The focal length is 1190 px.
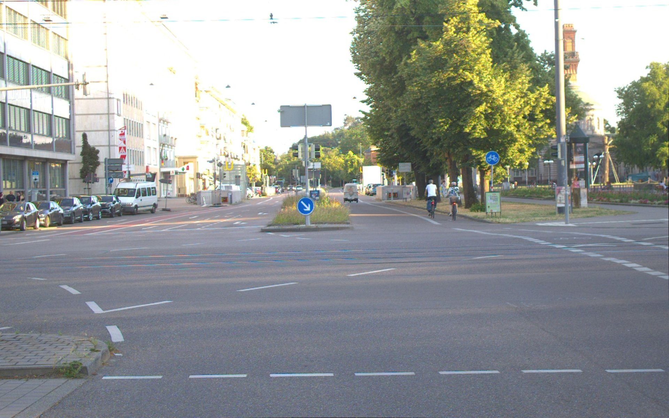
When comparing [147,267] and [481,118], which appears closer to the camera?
[147,267]

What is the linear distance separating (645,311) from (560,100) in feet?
157

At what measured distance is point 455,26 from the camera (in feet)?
222

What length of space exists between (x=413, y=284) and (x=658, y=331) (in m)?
5.91

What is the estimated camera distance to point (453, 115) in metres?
59.4

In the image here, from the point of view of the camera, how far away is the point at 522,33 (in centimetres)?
6830

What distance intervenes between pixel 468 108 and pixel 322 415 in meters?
53.6

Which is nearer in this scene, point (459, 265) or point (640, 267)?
point (640, 267)

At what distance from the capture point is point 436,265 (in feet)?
71.7

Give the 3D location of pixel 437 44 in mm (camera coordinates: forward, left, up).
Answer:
(61315, -5399, 8184)

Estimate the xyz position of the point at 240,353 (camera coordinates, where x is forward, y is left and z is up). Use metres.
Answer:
(11.40, 0.87, -1.41)

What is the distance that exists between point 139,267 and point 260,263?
7.68 ft

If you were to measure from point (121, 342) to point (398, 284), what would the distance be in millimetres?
6867

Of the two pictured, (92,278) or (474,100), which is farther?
(474,100)

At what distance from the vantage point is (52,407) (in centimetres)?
860

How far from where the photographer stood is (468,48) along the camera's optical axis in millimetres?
58275

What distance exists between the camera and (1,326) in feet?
41.2

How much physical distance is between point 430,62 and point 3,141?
30.4 meters

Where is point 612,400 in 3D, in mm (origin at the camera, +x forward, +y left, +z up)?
(8872, -2083, -1445)

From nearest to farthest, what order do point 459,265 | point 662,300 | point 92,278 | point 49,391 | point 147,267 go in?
point 49,391 < point 662,300 < point 92,278 < point 459,265 < point 147,267

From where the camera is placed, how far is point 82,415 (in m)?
8.34

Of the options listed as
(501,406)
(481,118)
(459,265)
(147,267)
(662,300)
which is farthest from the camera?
(481,118)

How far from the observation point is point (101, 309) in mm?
15536
